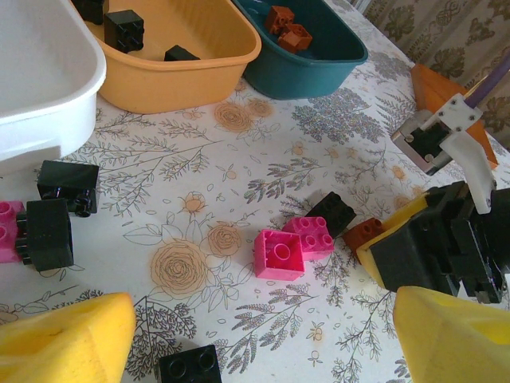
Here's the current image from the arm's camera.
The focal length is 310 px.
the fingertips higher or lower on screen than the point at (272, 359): higher
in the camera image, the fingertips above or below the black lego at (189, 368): above
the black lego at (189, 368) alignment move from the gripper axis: 4 cm to the left / 9 cm down
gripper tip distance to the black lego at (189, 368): 10 cm
